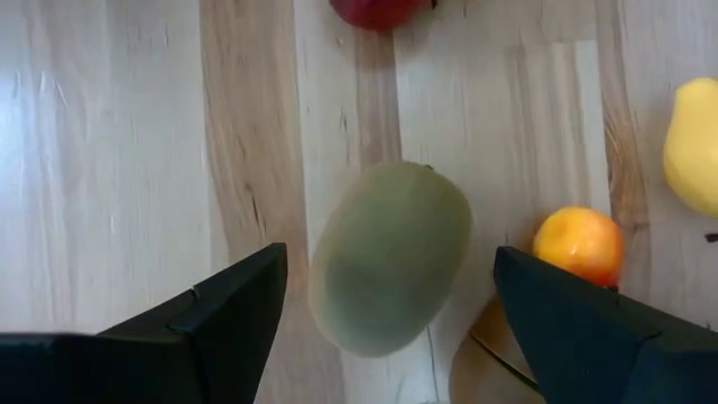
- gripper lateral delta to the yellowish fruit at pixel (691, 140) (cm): right: 11.3
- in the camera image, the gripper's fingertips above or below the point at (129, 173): below
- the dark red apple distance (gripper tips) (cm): 9.4
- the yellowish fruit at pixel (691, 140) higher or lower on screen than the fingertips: higher
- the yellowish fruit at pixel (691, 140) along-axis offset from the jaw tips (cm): 3.9
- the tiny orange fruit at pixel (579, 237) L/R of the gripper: right
